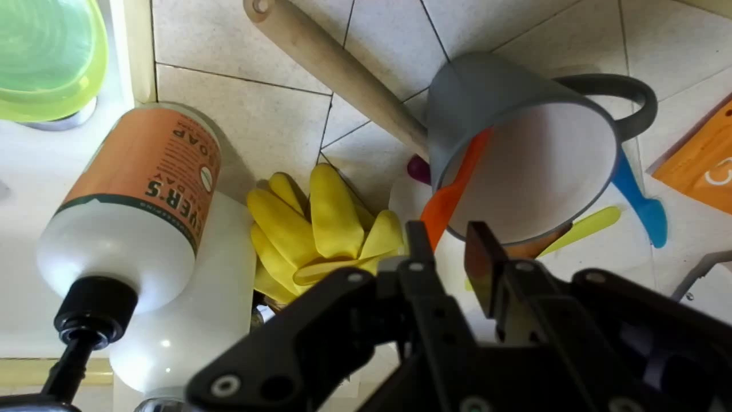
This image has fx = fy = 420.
Q: Compute the depth of the soap bottle at pixel [148, 172] in camera coordinates. No need to be exact.
A: 21 cm
Q: Compute the depth of the spot at [151, 241] in camera coordinates. No need to be exact.
A: 20 cm
Q: Compute the depth of the spot at [484, 252] in camera coordinates. No need to be exact.
A: 15 cm
Q: Compute the depth of the spot at [499, 167] in camera coordinates. No need to be exact.
A: 28 cm
Q: Compute the depth of the spot at [298, 68] in camera coordinates. No need to be exact.
A: 26 cm
Q: Compute the depth of the spot at [309, 238] in camera coordinates. No need to be exact.
A: 31 cm
Q: Depth reading at the spot at [714, 276]? No need to be exact.
A: 44 cm
Q: How far away does the spot at [330, 193] sit from the point where this was shot? No need to be exact.
A: 30 cm
